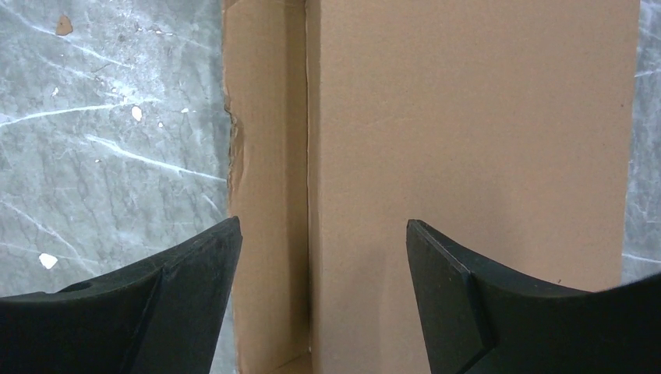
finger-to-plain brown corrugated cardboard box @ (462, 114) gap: 94 millimeters
